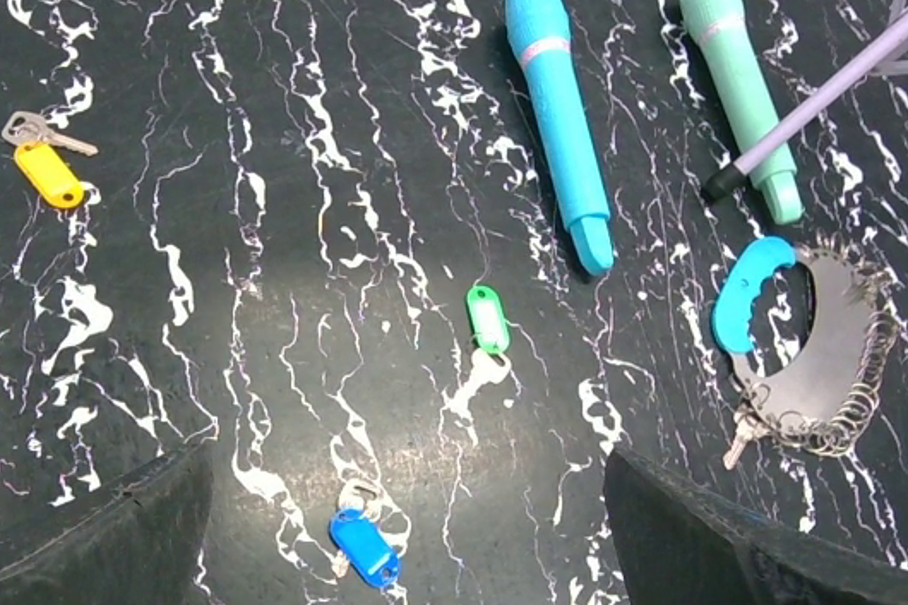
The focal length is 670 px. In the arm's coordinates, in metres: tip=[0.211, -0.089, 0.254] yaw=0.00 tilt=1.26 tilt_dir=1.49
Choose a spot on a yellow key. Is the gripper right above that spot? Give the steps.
Yellow key: pixel (38, 160)
Spot straight below the gripper: (299, 570)
Gap right in the image ≈ -0.171 m
Gap up in the image ≈ 0.228 m
Image right, in the arm's axes = (cos(yaw), sin(yaw)) = (cos(0.00), sin(0.00)) = (1.000, 0.000)
Image up, in the arm's axes = (-sin(yaw), cos(yaw)) = (0.000, 1.000)
Move = gap right × image right + gap up × image up = -0.171 × (1.000, 0.000) + 0.228 × (0.000, 1.000) = (-0.171, 0.228) m
Target = tip + move = (0.211, -0.089) + (-0.171, 0.228) = (0.040, 0.139) m
Length of the move = √((-0.171)² + 0.228²) = 0.285 m
Lined up (within 0.02 m)? 0.285 ≥ 0.02, so no
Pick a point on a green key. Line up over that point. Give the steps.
Green key: pixel (483, 305)
Spot straight below the gripper: (299, 570)
Gap right in the image ≈ 0.106 m
Gap up in the image ≈ 0.167 m
Image right, in the arm's axes = (cos(yaw), sin(yaw)) = (cos(0.00), sin(0.00)) = (1.000, 0.000)
Image up, in the arm's axes = (-sin(yaw), cos(yaw)) = (0.000, 1.000)
Move = gap right × image right + gap up × image up = 0.106 × (1.000, 0.000) + 0.167 × (0.000, 1.000) = (0.106, 0.167) m
Target = tip + move = (0.211, -0.089) + (0.106, 0.167) = (0.317, 0.078) m
Length of the move = √(0.106² + 0.167²) = 0.198 m
Lined up to begin with (within 0.02 m)? 0.198 ≥ 0.02, so no
